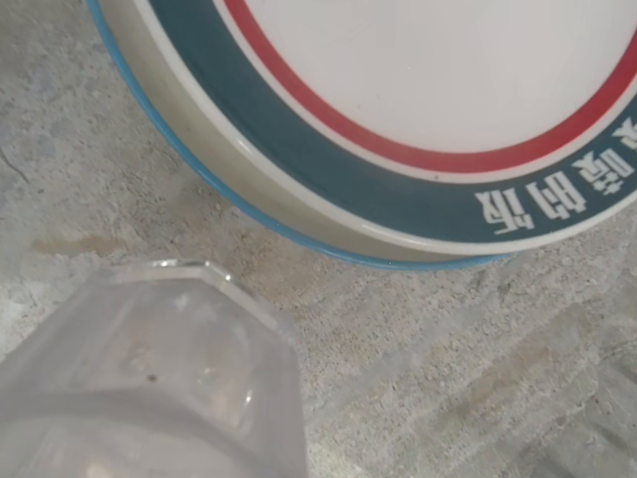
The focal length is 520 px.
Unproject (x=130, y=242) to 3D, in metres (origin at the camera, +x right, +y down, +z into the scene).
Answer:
(-0.065, 0.001, 0.177)

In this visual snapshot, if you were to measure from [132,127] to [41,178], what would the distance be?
0.033 m

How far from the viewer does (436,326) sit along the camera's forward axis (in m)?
0.202

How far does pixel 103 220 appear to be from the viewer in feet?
0.574

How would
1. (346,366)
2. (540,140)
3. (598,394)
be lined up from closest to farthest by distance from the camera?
(540,140)
(346,366)
(598,394)

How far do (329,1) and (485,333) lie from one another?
0.425 feet

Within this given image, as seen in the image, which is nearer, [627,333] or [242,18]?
[242,18]

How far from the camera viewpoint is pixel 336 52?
0.151 m

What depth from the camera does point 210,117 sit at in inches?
5.00

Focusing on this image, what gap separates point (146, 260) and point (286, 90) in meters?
0.077

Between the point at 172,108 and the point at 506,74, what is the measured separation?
103mm

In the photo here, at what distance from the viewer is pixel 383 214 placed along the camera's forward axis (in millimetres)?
141

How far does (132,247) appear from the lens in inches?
6.99

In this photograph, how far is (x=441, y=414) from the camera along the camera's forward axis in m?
0.204

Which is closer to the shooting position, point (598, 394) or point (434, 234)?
point (434, 234)

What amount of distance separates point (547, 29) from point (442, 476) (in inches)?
6.21

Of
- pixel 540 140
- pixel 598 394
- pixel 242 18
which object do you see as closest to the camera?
pixel 242 18

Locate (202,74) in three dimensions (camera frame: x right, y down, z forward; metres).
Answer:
(-0.029, -0.037, 0.128)

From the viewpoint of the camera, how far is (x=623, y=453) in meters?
0.222

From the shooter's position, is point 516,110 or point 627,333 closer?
point 516,110

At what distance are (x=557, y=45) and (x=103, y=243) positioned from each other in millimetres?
161

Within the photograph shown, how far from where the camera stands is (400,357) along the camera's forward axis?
0.199 meters

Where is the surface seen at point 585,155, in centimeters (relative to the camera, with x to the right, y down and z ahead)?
(8.3, -2.4, 16.2)
